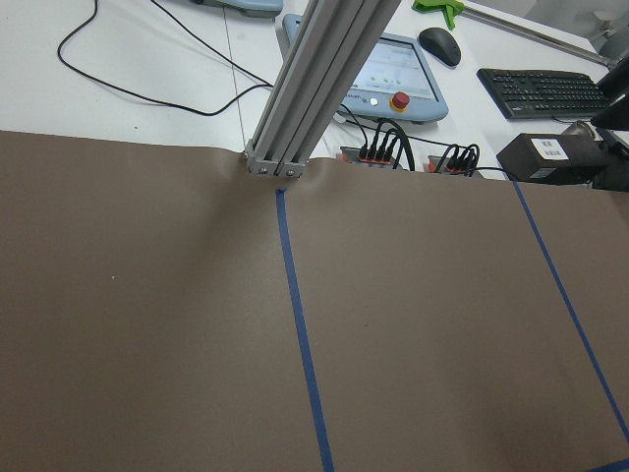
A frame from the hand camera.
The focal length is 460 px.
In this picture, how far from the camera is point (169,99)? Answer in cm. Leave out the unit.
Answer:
66.9
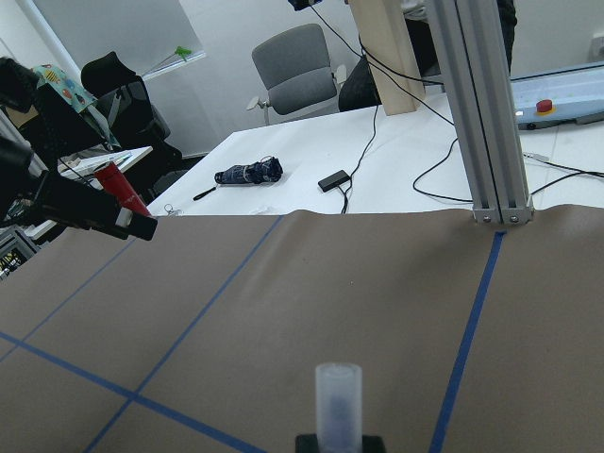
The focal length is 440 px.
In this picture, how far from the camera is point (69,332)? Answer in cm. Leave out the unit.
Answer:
80.0
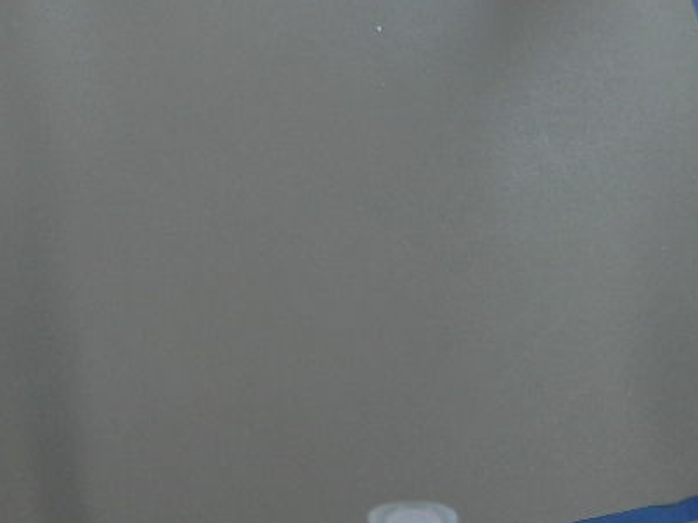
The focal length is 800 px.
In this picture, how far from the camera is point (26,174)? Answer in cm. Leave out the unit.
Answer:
36.0
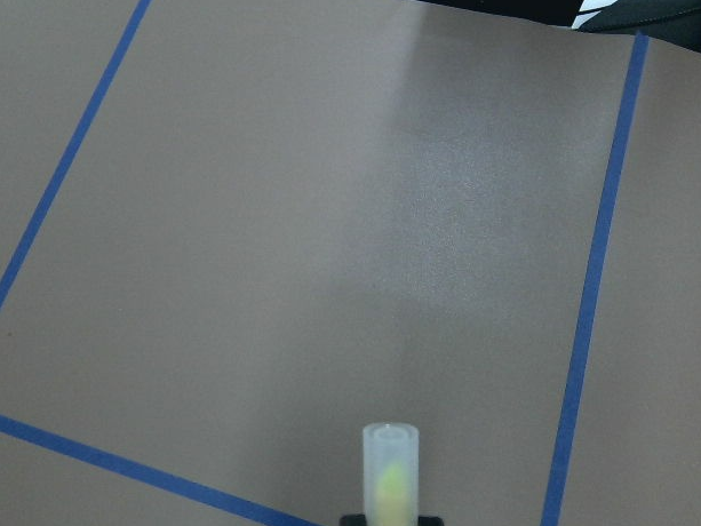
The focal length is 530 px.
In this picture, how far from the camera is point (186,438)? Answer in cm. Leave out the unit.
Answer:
34.6
